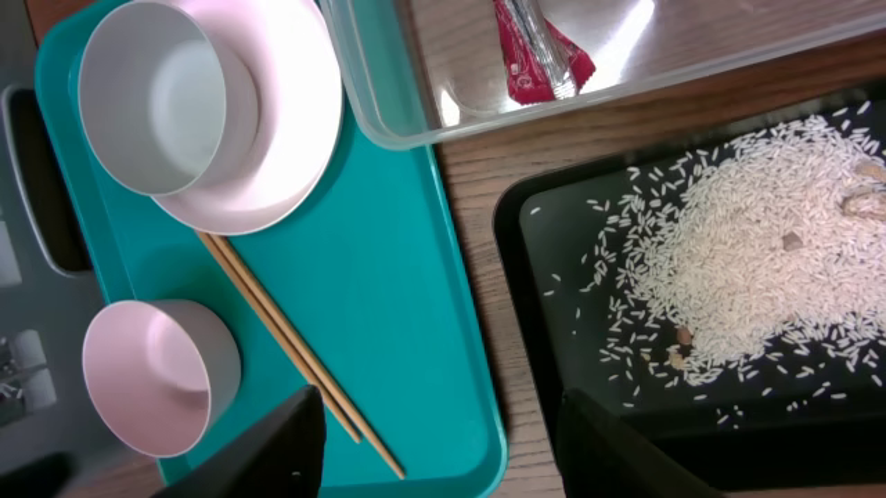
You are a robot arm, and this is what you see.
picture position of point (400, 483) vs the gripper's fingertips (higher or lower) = lower
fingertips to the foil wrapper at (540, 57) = 5.2 centimeters right, 6.4 centimeters up, 18.5 centimeters forward
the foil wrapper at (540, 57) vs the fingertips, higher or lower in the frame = higher
